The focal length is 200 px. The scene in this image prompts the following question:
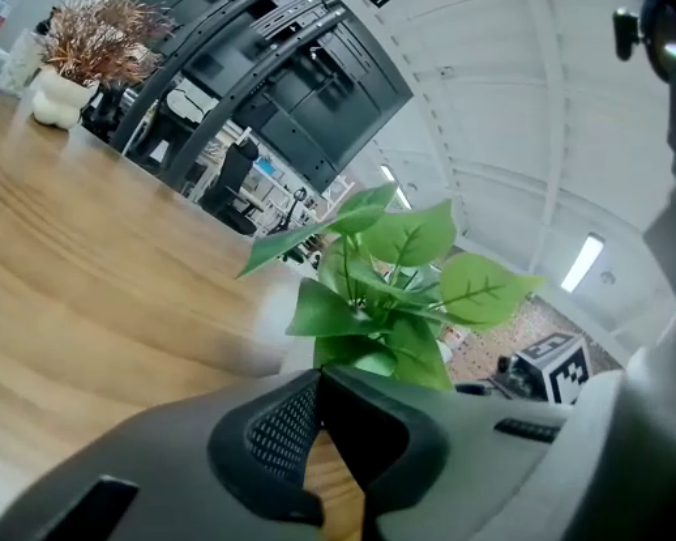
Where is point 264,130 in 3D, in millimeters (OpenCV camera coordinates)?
(-228, -457, 533)

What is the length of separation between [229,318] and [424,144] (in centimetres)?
336.7

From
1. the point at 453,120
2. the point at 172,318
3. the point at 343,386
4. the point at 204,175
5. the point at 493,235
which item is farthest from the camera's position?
the point at 493,235

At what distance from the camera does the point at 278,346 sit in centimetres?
20.7

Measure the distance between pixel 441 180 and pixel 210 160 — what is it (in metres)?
3.153

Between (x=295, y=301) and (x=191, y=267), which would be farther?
(x=295, y=301)

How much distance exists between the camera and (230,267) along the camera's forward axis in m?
0.271

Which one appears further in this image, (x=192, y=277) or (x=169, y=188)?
(x=169, y=188)

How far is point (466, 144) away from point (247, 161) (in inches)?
102.16

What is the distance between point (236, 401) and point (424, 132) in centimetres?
326.8

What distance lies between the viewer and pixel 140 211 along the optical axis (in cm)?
17.9

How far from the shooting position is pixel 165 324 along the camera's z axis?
11.3 centimetres

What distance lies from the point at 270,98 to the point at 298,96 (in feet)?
0.321

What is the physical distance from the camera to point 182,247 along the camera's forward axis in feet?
0.671

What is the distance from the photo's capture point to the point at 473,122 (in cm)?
171.3

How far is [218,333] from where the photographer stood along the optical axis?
5.99 inches

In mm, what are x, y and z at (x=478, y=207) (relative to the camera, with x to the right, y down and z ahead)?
(2308, -1029, 2856)

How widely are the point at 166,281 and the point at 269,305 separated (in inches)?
5.79

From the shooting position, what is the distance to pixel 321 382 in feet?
0.322

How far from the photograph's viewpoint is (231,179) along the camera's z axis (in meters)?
1.583

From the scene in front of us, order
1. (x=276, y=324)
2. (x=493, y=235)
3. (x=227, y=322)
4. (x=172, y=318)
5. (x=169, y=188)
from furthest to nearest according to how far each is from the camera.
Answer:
(x=493, y=235) > (x=169, y=188) > (x=276, y=324) > (x=227, y=322) > (x=172, y=318)

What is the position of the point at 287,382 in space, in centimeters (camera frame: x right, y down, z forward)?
(-2.4, 5.5, 8.7)

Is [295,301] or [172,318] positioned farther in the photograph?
[295,301]
